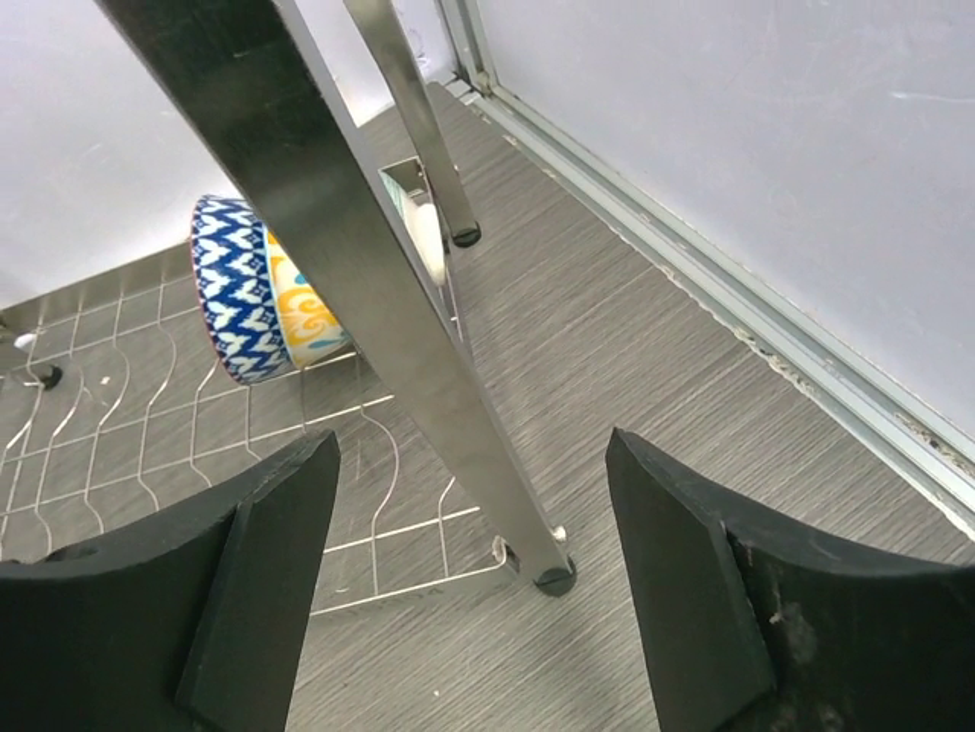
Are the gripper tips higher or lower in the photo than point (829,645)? Higher
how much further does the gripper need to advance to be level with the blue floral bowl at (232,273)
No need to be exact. 16 cm
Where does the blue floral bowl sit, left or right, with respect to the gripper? Left
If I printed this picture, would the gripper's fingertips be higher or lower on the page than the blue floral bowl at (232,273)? Lower
